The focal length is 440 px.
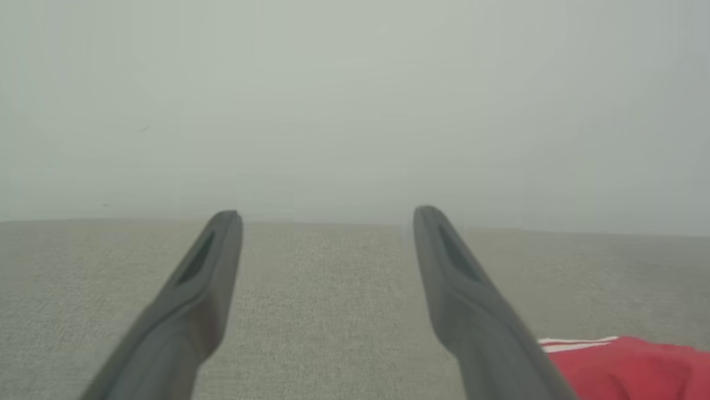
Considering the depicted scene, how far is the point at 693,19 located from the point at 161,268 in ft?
2.378

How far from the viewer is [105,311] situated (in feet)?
1.049

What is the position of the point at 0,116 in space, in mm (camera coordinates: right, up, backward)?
(-466, 109, -550)

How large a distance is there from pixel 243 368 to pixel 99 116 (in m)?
0.440

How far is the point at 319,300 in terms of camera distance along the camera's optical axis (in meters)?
0.348

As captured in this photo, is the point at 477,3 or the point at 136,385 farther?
the point at 477,3

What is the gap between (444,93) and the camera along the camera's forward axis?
585 millimetres

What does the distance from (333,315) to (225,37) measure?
378 mm

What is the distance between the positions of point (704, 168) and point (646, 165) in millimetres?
104

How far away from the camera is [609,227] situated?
2.326 feet

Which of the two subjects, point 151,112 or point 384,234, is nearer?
point 384,234

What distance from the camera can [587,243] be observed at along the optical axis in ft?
1.579

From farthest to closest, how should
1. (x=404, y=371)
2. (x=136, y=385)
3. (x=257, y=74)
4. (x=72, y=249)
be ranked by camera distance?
(x=257, y=74) → (x=72, y=249) → (x=404, y=371) → (x=136, y=385)

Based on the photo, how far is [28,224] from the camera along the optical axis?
1.473ft

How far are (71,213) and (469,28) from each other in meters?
0.609

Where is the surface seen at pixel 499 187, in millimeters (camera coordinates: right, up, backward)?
(214, 19, -654)

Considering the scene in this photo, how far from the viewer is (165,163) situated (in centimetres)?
59.5

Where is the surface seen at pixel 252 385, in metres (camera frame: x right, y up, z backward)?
(-0.064, -0.115, -0.272)

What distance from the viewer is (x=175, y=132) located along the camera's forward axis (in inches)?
22.77

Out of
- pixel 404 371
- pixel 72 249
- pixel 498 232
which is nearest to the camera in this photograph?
pixel 404 371

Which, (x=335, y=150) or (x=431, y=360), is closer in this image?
(x=431, y=360)

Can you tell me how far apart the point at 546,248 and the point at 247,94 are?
1.322 ft

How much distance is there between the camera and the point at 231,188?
62.0 centimetres
